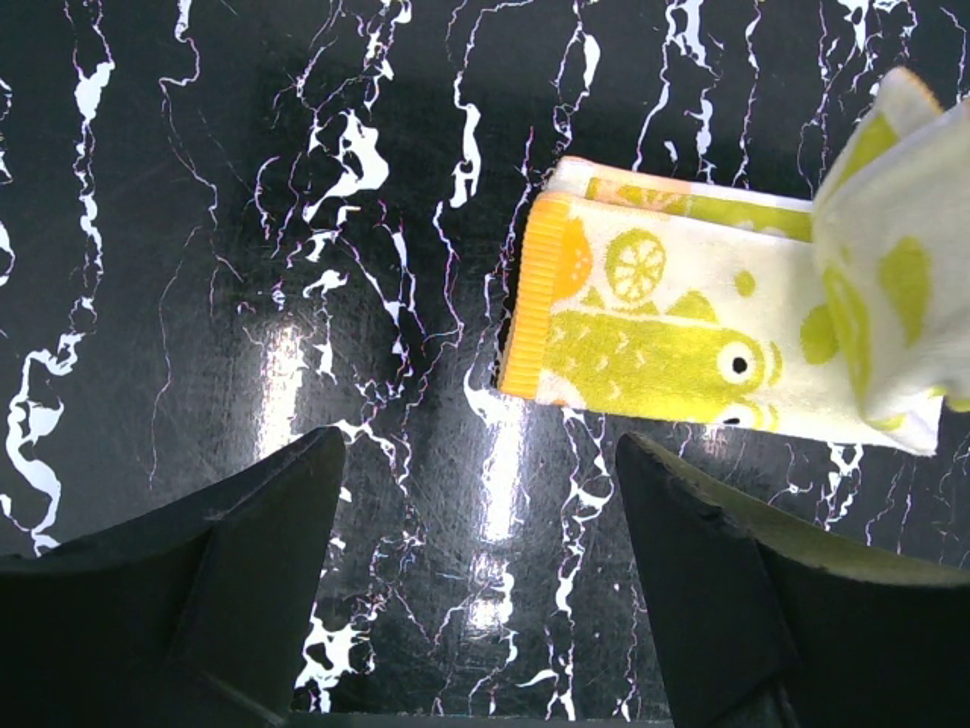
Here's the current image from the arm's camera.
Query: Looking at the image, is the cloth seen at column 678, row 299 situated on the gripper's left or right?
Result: Right, I think.
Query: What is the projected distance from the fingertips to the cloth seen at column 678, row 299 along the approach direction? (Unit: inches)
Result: Estimated 6.0 in.
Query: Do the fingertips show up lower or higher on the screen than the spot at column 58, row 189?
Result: The fingertips are lower in the image.
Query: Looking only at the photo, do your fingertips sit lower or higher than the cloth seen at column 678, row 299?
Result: The fingertips are lower in the photo.
